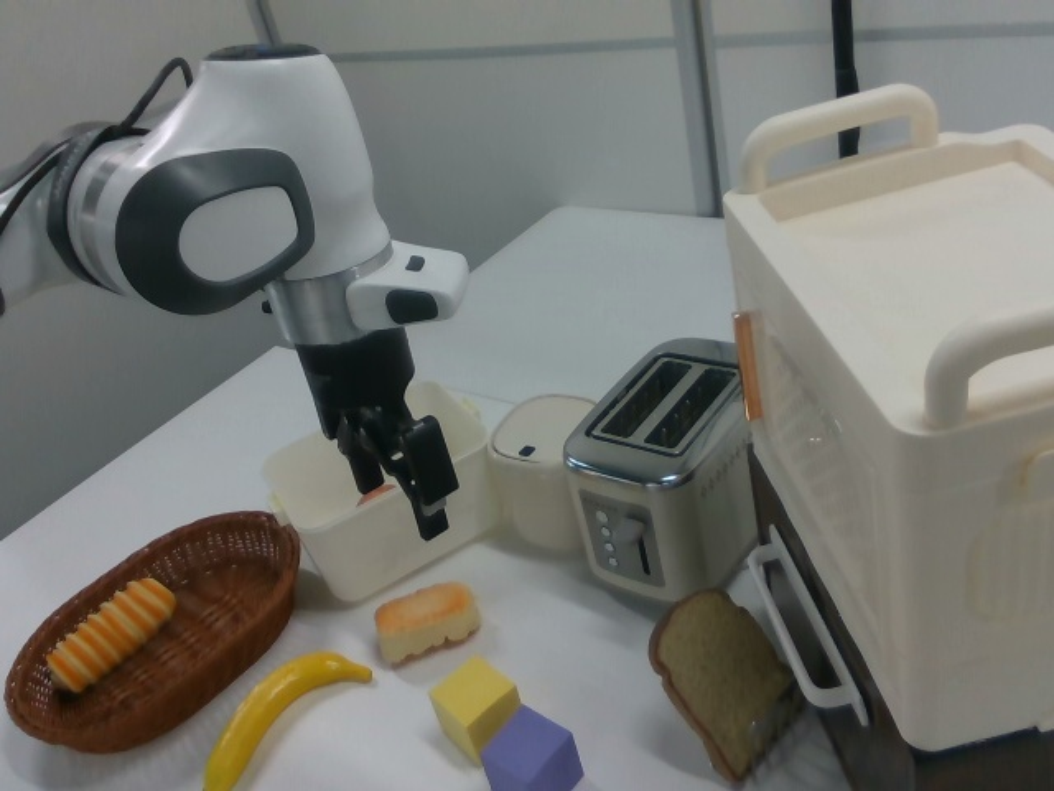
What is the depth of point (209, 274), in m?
0.55
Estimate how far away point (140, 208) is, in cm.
52.7
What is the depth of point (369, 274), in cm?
63.0
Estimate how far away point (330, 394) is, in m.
0.67
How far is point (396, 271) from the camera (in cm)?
63.7
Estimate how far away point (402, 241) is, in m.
0.68
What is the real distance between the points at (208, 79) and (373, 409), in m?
0.24
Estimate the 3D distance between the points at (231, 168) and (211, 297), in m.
0.07
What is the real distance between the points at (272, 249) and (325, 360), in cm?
11.0
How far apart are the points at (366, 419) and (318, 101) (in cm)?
22.6
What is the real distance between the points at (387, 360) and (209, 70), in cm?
21.0
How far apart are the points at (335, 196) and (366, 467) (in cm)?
25.6
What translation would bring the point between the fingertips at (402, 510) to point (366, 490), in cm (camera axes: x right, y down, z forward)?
-3.2, -1.3, 2.7
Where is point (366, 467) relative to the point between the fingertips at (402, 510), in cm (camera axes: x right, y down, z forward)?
-3.1, -3.1, 2.0
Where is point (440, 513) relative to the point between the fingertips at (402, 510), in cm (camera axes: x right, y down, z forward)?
3.3, -0.3, -5.1
